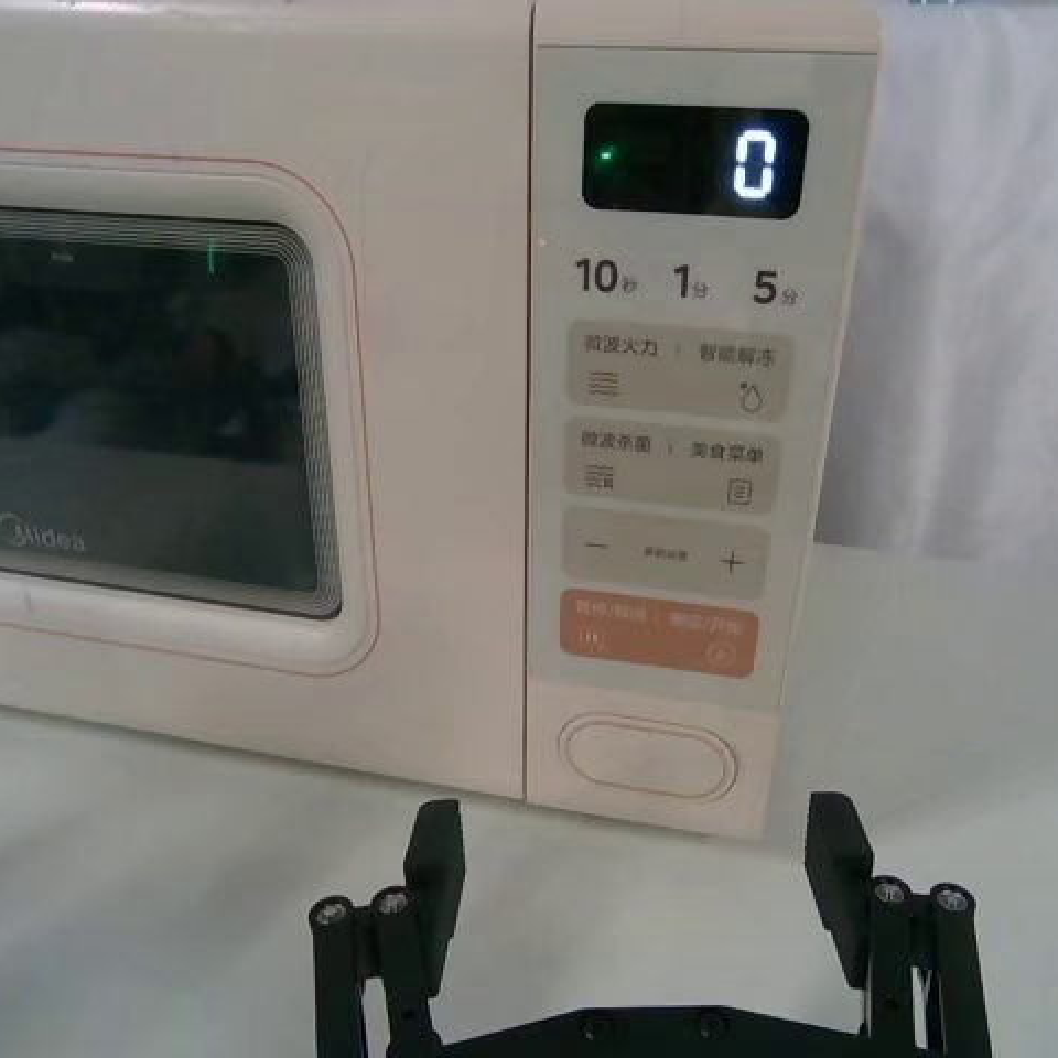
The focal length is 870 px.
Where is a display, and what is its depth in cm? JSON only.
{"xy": [695, 162], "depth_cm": 20.8}
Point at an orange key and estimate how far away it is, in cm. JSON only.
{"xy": [657, 635], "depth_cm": 26.2}
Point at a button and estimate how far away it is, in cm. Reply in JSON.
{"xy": [653, 759], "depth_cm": 28.1}
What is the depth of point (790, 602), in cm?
24.9
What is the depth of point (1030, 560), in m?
0.600
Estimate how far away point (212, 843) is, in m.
0.297
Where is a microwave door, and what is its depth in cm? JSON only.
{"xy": [111, 400], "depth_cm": 27.5}
